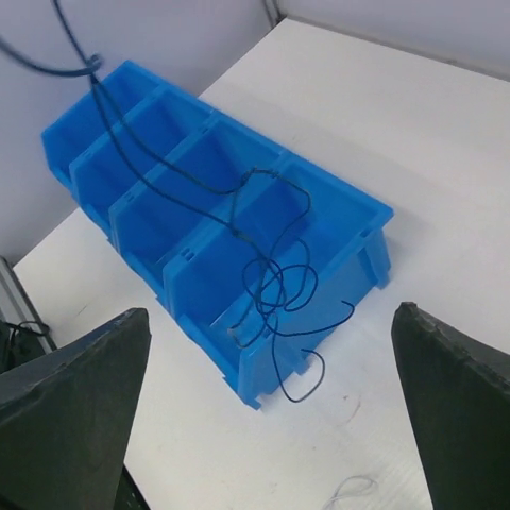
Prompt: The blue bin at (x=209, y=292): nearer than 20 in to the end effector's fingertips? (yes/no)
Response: Yes.

